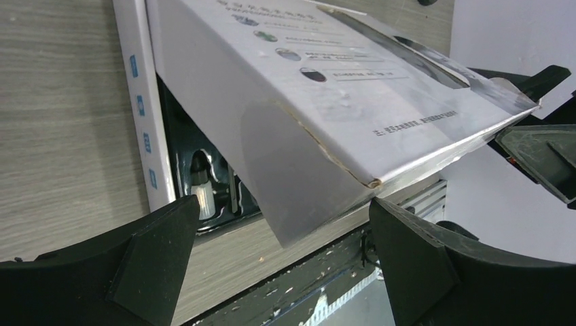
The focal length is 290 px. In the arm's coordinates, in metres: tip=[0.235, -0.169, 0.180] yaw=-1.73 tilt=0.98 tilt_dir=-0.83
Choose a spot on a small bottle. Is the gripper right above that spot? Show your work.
Small bottle: at (198, 186)
Going straight down, the gripper lands at: (184, 169)
Offset right in the image ≈ 0.013 m
Offset up in the image ≈ -0.016 m
Image right, in the arm's axes = (cos(yaw), sin(yaw)) = (cos(-1.73), sin(-1.73)) = (-0.159, -0.987)
Image up, in the arm's axes = (-sin(yaw), cos(yaw)) = (0.987, -0.159)
Move = offset right × image right + offset up × image up = 0.013 × (-0.159, -0.987) + (-0.016) × (0.987, -0.159) = (-0.018, -0.010) m
Goal = tip + move = (0.235, -0.169) + (-0.018, -0.010) = (0.217, -0.179) m
Length of the move = √((-0.018)² + (-0.010)²) = 0.021 m
Lined up (within 0.02 m)? 0.021 ≥ 0.02, so no
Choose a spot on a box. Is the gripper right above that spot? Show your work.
Box: at (337, 111)
Going straight down, the gripper lands at: (184, 169)
Offset right in the image ≈ 0.003 m
Offset up in the image ≈ 0.043 m
Image right, in the arm's axes = (cos(yaw), sin(yaw)) = (cos(-1.73), sin(-1.73)) = (-0.159, -0.987)
Image up, in the arm's axes = (-sin(yaw), cos(yaw)) = (0.987, -0.159)
Move = offset right × image right + offset up × image up = 0.003 × (-0.159, -0.987) + 0.043 × (0.987, -0.159) = (0.042, -0.010) m
Goal = tip + move = (0.235, -0.169) + (0.042, -0.010) = (0.277, -0.179) m
Length of the move = √(0.042² + (-0.010)²) = 0.043 m
Lined up (within 0.02 m)? 0.043 ≥ 0.02, so no
